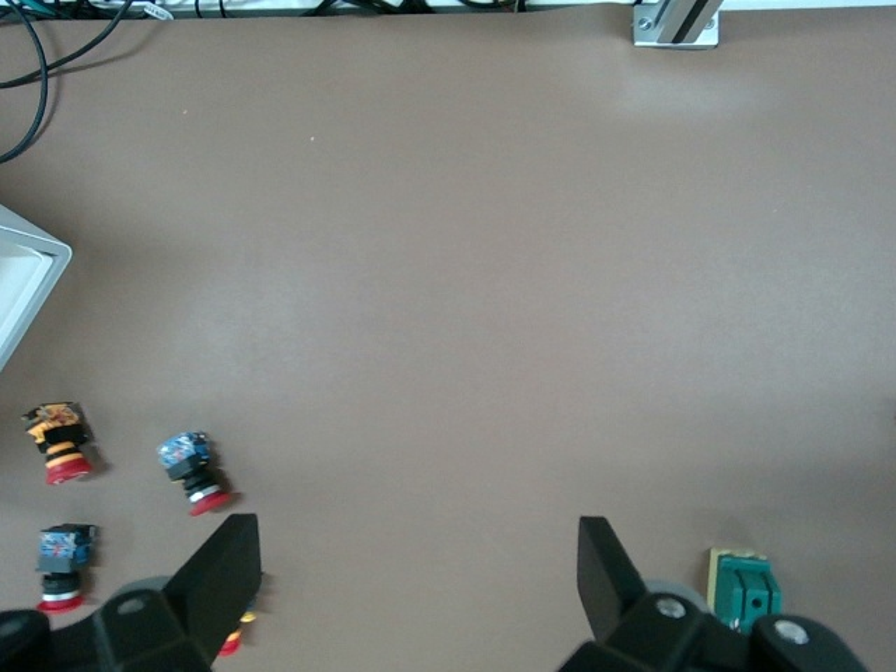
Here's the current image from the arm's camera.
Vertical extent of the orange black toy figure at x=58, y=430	4 cm
